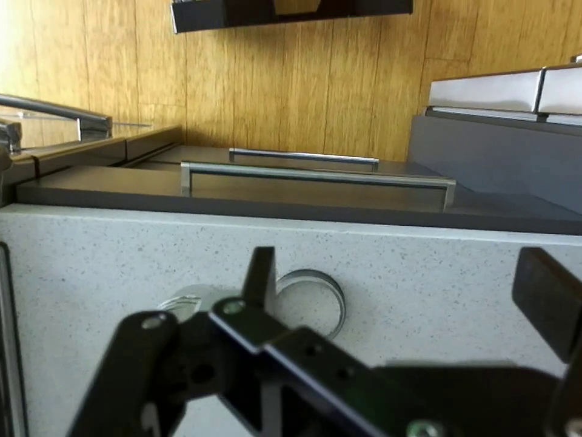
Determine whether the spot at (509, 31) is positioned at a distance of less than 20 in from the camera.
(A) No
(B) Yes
(A) No

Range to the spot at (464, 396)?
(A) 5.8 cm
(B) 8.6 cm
(B) 8.6 cm

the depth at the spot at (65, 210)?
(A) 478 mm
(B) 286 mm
(A) 478 mm

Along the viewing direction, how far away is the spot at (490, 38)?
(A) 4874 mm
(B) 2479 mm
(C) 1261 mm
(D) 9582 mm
(C) 1261 mm

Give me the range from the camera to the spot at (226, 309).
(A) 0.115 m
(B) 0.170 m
(A) 0.115 m

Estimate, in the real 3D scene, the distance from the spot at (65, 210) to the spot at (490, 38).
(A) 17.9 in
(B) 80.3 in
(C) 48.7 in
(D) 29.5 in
(C) 48.7 in

